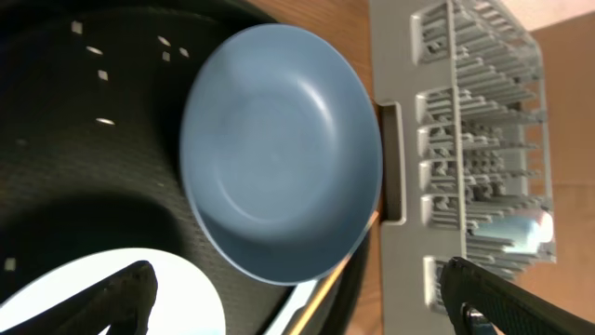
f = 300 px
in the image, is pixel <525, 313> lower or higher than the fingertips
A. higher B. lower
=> B
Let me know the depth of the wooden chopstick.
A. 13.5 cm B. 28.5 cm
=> B
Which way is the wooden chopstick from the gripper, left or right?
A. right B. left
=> A
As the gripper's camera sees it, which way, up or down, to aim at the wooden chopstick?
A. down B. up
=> A
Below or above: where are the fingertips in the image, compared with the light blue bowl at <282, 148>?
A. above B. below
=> B
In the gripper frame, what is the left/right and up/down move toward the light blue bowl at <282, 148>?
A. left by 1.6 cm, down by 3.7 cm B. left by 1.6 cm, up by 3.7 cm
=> A
